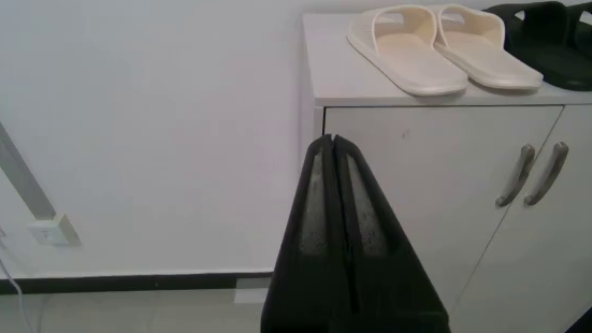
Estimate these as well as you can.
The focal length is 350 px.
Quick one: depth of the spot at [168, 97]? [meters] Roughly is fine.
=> ~0.58 meters.
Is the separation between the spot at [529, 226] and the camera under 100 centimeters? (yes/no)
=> Yes.
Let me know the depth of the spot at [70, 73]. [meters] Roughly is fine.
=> ~0.55 meters.
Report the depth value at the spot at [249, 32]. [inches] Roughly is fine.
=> ~21 inches.
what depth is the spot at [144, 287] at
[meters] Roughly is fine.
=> ~0.89 meters.
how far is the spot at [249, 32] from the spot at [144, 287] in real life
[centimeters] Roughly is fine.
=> ~70 centimeters.
